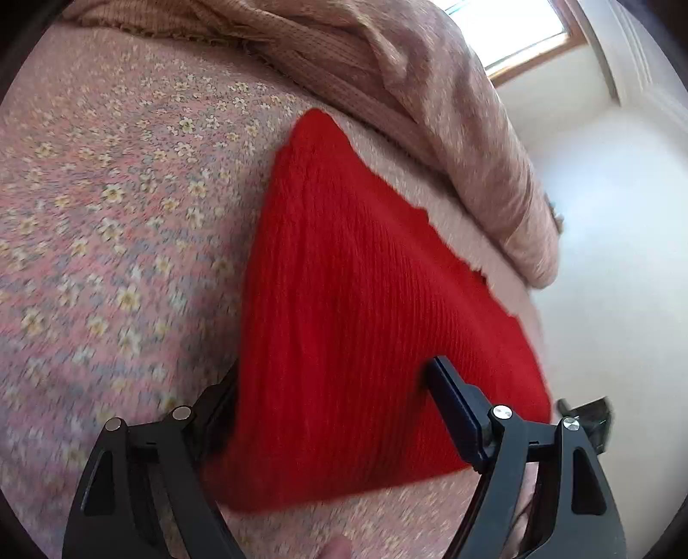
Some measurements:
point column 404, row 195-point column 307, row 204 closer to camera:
point column 307, row 204
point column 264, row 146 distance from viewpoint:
0.157 m
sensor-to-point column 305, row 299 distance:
0.096 m
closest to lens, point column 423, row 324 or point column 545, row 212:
point column 423, row 324
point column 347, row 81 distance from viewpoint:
0.210 m
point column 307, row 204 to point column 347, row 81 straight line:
0.205 m
